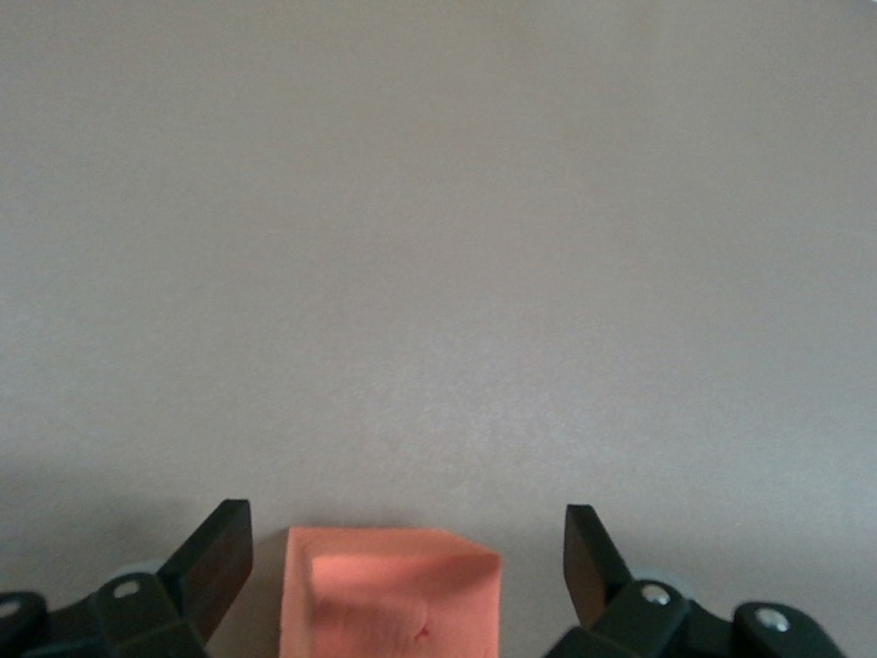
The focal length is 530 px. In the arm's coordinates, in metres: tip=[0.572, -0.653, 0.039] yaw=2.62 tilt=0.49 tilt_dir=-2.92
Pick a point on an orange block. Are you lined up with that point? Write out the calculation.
Orange block: at (370, 592)
Spot straight below the gripper: (388, 527)
Gap right in the picture: about -0.012 m
Gap up in the picture: about -0.016 m
Picture right, in the arm's axes = (cos(yaw), sin(yaw)) = (cos(2.62), sin(2.62)) = (-0.867, 0.498)
Picture up, in the arm's axes = (-sin(yaw), cos(yaw)) = (-0.498, -0.867)
Move = gap right * picture right + gap up * picture up = -0.012 * (-0.867, 0.498) + (-0.016) * (-0.498, -0.867) = (0.018, 0.008) m
Goal = tip + move = (0.572, -0.653) + (0.018, 0.008) = (0.590, -0.645) m
Length of the move = sqrt(0.018^2 + 0.008^2) = 0.01970 m
Lined up (within 0.02 m)? 0.01970 < 0.02, so yes
